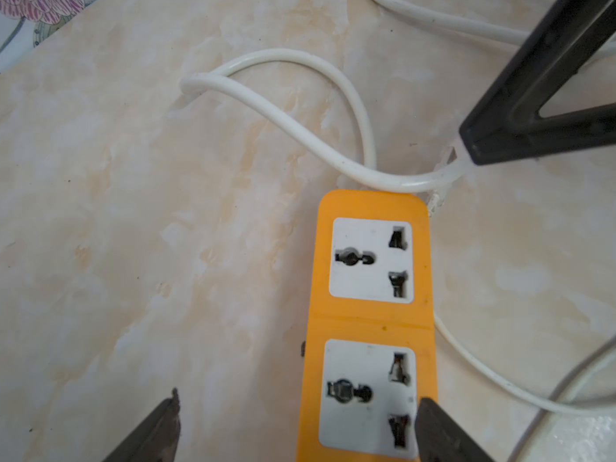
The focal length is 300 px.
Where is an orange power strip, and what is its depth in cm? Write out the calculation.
Position in the image: (369, 366)
Edges: (305, 353), (435, 360)
Size in the image = √((435 − 305)² + (360 − 353)²) = 130 px
Physical size ≈ 4.7 cm
Depth = focal length × physical size / size in the image = 300 × 4.7 / 130 = 10.8 cm
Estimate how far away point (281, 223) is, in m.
0.168
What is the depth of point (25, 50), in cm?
27.1
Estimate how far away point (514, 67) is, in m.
0.082
